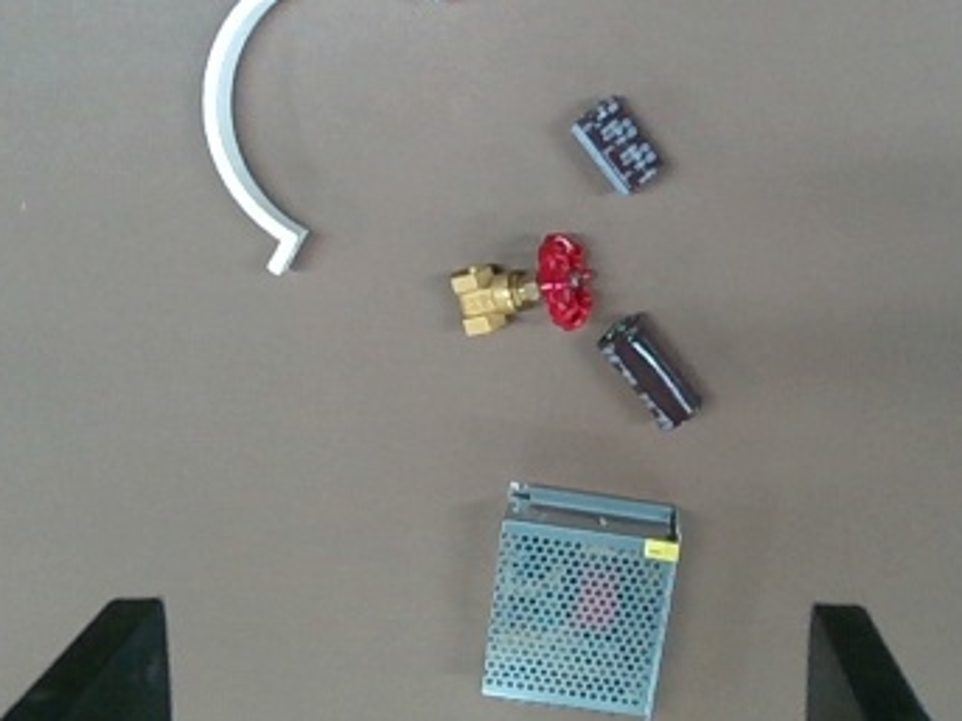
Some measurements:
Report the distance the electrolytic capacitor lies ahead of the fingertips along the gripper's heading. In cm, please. 42.7 cm
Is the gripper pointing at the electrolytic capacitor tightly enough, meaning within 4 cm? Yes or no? no
